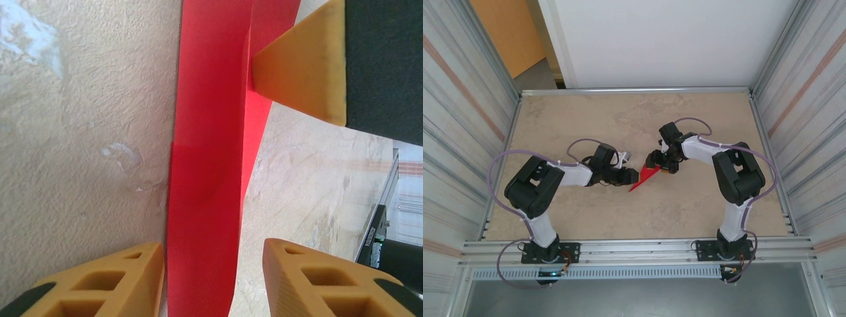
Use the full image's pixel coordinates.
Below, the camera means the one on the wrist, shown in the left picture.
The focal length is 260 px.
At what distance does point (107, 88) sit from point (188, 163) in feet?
0.129

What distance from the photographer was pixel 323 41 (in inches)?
2.76

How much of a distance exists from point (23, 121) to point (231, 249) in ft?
0.270

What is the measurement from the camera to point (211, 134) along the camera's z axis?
101 millimetres

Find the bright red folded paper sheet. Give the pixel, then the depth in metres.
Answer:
(205, 166), 0.102 metres

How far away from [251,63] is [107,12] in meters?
0.057

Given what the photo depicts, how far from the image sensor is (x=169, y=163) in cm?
10.3

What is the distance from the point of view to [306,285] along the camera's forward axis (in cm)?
6.1

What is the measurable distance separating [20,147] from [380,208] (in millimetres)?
514

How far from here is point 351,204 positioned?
313 mm

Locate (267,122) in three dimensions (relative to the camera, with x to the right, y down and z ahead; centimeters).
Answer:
(3.5, -2.1, 15.6)

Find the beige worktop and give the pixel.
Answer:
(79,132)

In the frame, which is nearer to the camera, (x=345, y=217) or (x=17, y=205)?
(x=17, y=205)

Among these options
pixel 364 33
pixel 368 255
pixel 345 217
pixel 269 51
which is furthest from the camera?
pixel 368 255

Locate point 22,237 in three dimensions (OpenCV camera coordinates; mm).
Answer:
(-50, 22, 68)

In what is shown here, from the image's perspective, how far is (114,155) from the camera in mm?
86

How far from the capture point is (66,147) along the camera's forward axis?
7.5 cm

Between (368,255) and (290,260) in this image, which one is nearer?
(290,260)

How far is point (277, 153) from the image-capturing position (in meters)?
0.169
